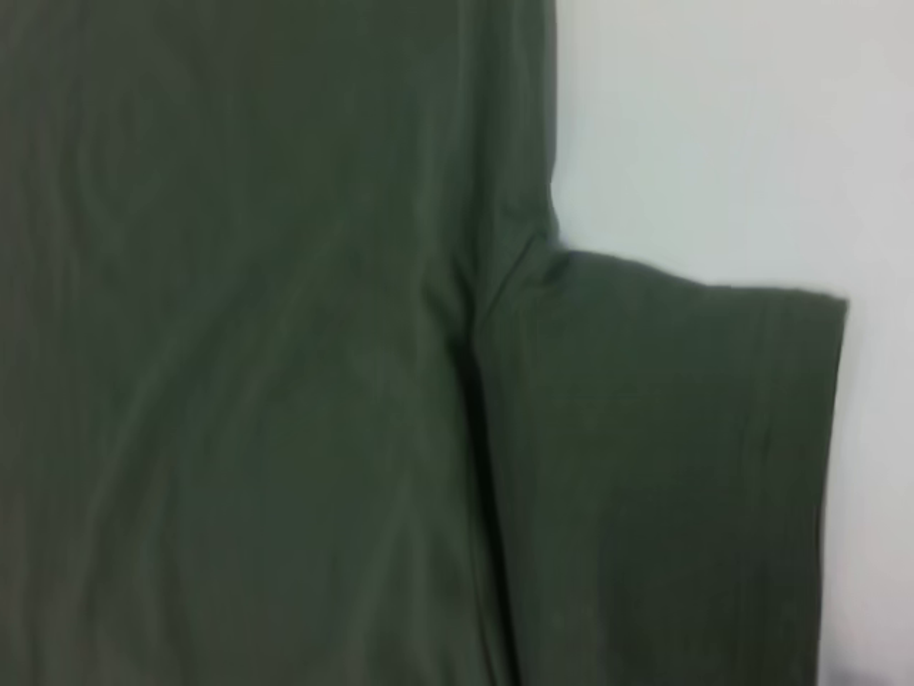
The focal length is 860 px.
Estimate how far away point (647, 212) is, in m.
0.26
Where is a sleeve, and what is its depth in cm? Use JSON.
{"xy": [659, 403], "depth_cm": 24.1}
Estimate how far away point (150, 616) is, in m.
0.32
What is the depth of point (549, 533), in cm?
25.0
